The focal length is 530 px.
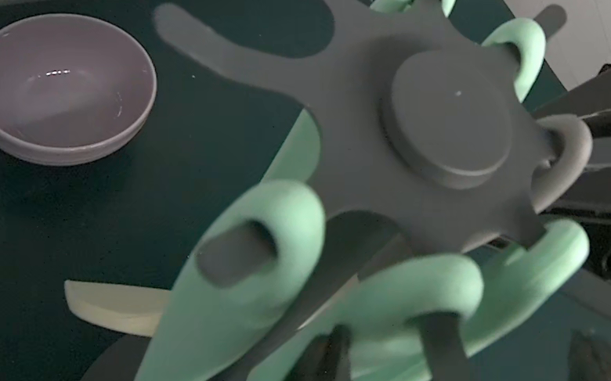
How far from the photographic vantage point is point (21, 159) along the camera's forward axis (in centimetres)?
48.6

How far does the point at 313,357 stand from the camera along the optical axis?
94 millimetres

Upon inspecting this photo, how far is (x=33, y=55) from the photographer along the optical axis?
0.471m

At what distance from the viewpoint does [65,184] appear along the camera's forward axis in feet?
1.602

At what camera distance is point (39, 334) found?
449 millimetres

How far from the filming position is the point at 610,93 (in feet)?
0.570

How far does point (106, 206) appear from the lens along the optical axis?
491 millimetres

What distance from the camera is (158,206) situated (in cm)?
50.3
